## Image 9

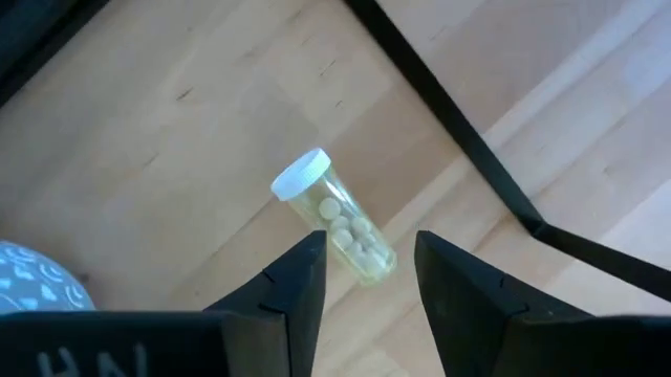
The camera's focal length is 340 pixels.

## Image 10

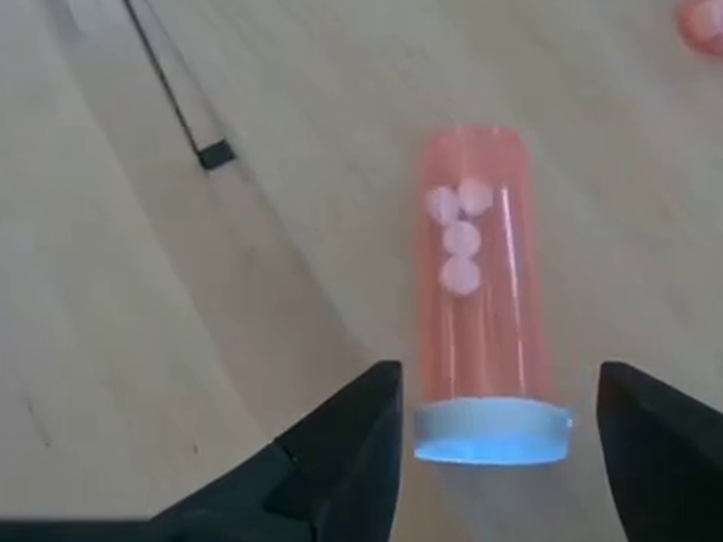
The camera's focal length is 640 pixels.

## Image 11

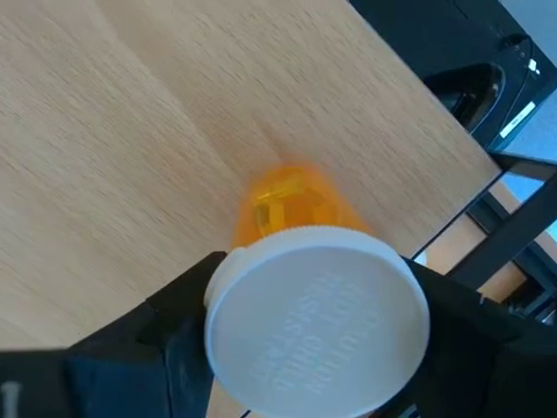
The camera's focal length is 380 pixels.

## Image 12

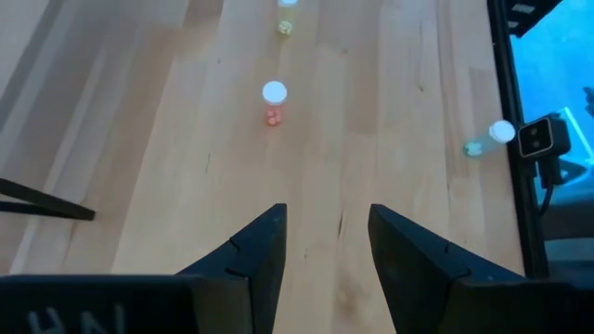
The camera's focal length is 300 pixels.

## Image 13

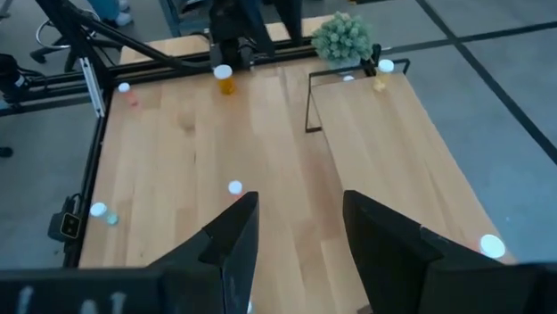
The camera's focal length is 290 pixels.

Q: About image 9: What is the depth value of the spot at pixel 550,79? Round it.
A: Roughly 17 centimetres.
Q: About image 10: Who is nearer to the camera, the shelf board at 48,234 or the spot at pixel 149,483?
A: The spot at pixel 149,483.
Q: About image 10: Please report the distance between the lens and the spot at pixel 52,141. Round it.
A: Roughly 32 centimetres.
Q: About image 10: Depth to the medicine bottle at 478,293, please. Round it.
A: Roughly 12 centimetres.
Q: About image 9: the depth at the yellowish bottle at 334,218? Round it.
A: Roughly 15 centimetres.
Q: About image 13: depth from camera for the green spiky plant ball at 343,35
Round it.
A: Roughly 71 centimetres.
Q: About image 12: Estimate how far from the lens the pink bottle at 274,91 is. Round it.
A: Roughly 33 centimetres.
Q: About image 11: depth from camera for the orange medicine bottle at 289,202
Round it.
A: Roughly 12 centimetres.
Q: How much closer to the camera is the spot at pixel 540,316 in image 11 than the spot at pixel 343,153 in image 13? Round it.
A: 21 centimetres.
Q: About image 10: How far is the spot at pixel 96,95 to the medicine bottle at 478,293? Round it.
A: Roughly 27 centimetres.
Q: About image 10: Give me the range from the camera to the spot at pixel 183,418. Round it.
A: Roughly 27 centimetres.
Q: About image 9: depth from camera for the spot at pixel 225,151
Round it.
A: Roughly 15 centimetres.
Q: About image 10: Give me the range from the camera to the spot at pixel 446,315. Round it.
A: Roughly 12 centimetres.
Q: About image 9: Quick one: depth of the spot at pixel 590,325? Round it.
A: Roughly 4 centimetres.
